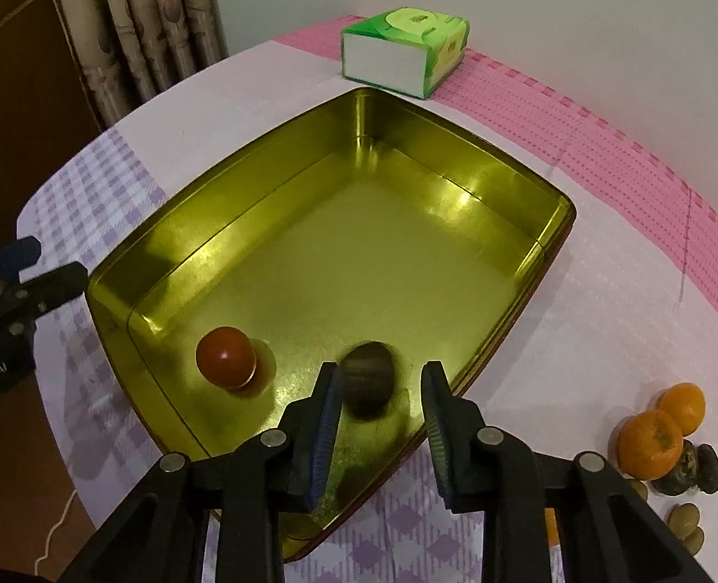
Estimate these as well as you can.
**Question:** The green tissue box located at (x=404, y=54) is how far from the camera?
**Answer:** Roughly 261 mm.

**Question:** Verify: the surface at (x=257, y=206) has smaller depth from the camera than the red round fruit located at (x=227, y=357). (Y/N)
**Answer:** N.

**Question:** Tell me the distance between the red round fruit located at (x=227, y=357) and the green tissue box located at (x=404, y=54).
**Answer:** It's about 293 mm.

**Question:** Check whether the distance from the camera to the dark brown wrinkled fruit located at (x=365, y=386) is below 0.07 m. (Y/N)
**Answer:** N.

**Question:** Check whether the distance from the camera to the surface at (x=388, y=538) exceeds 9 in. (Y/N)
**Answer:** N.

